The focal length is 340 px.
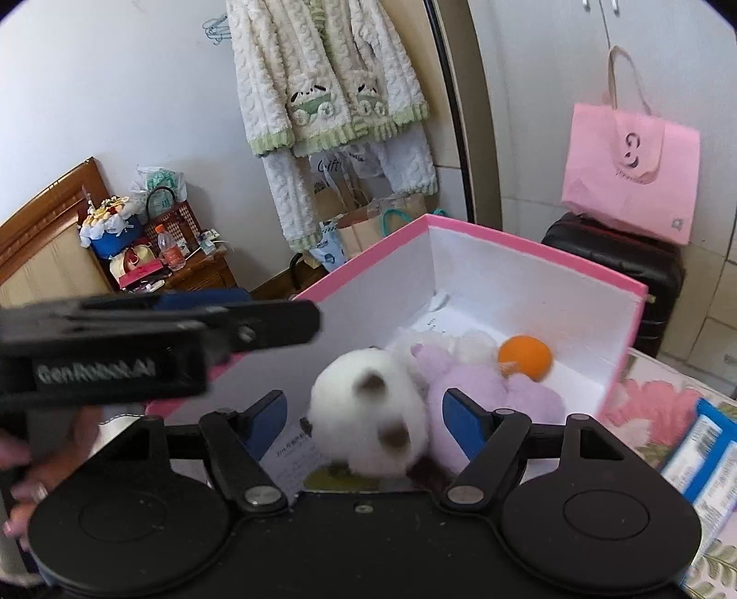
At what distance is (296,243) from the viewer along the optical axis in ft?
3.538

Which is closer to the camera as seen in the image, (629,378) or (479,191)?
(629,378)

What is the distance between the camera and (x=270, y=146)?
0.817m

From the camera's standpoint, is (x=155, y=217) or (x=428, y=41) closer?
(x=428, y=41)

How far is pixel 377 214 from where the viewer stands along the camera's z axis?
3.810 feet

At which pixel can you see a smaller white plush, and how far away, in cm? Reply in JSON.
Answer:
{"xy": [475, 343], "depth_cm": 27.2}

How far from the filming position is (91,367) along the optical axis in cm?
6.3

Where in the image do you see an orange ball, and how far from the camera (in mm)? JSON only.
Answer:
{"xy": [525, 357], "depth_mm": 255}

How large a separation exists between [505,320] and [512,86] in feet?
2.488

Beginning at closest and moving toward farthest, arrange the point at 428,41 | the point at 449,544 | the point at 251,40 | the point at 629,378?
the point at 449,544 → the point at 629,378 → the point at 251,40 → the point at 428,41

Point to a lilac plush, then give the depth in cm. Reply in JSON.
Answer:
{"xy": [484, 392], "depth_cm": 21.3}

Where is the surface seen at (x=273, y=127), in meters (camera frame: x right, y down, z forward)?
(-0.238, -0.512, 0.785)

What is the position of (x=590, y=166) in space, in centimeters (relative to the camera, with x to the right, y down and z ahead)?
(50.2, -34.0, 58.1)

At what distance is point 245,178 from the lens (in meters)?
1.373

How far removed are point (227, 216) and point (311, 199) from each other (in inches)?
22.74

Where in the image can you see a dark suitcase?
[617, 267]

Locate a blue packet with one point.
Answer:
[700, 443]

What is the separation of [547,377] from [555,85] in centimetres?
77.0

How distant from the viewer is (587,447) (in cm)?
7.2

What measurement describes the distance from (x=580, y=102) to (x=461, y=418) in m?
0.830

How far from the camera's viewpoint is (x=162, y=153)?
111.5cm

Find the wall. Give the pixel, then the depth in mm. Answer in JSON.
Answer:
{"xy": [184, 85], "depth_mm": 1008}

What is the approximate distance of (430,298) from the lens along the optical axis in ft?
1.196
